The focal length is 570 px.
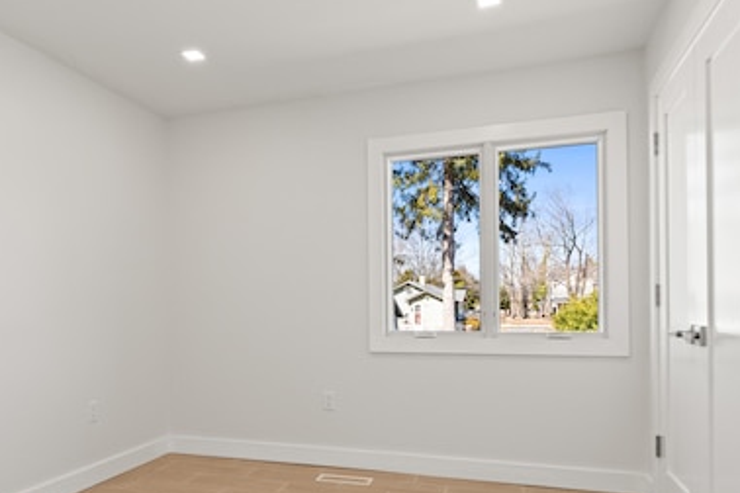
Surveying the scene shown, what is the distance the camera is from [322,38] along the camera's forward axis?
322 centimetres

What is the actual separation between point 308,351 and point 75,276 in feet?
5.15

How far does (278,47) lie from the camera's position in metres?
3.30

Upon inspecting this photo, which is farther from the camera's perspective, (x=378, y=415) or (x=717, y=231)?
(x=378, y=415)

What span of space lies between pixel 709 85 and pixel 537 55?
4.31 ft

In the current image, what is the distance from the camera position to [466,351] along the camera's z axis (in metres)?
3.60

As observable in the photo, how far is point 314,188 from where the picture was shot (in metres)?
3.97

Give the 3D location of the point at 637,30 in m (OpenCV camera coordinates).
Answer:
(1.38, -1.11, 3.32)

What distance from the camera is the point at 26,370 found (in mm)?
2842

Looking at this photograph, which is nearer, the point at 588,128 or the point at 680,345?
the point at 680,345

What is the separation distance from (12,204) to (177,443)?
6.86 ft

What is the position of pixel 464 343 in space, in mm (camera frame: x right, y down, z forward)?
(582, 623, 3620)

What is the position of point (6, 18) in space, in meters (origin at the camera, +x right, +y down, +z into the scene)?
(-1.82, -1.13, 2.82)

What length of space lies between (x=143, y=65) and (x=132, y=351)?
1833mm

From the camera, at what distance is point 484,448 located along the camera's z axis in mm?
3503

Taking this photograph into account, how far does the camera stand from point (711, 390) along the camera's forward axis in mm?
2239

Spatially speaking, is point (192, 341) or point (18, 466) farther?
point (192, 341)

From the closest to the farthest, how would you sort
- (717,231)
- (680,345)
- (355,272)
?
1. (717,231)
2. (680,345)
3. (355,272)

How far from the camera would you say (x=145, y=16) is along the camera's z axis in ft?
9.51

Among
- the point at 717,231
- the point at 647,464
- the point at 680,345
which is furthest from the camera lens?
the point at 647,464

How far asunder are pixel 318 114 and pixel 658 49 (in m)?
2.00

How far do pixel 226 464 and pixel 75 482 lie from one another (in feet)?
3.26

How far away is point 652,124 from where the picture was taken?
10.6ft
